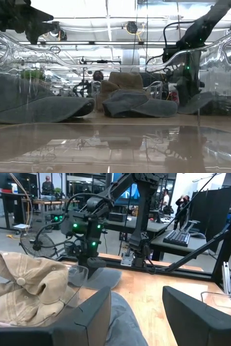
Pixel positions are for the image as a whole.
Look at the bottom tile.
### Is the tan hat at <26, 288> right of the gripper or left of it?
Left

### What's the remaining forward stroke to the tan hat at <26, 288>, in mm?
204 mm

